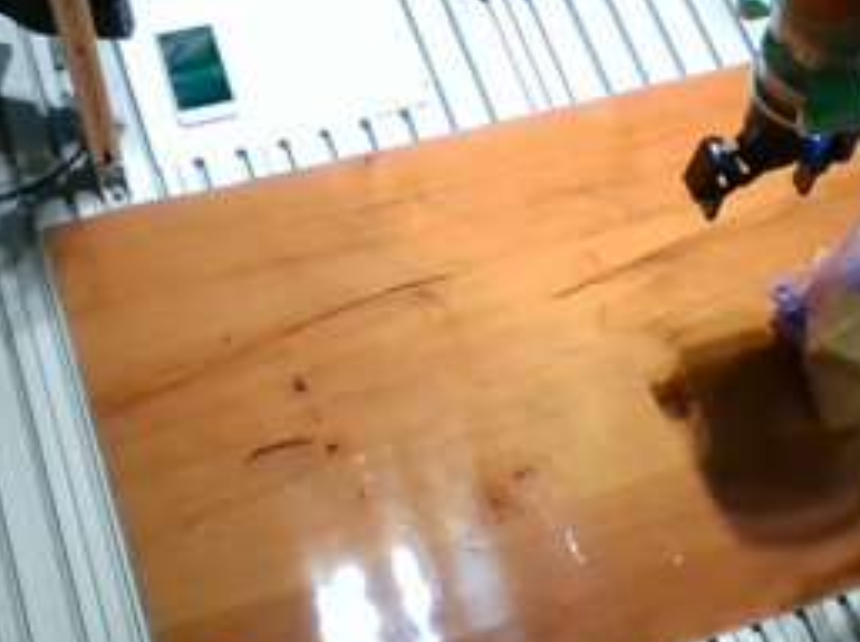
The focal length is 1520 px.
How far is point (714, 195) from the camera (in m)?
1.30
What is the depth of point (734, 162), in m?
1.28
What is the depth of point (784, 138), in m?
1.21
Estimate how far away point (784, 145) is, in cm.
121.8
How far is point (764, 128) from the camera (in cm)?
121.8
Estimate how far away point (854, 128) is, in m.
1.27
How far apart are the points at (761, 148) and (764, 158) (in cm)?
1.4
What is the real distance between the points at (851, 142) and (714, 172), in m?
0.13
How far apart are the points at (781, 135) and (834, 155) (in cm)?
12.2
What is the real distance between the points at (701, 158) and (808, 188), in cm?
13.2
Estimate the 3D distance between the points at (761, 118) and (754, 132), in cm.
1.8
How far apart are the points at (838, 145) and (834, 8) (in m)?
0.28
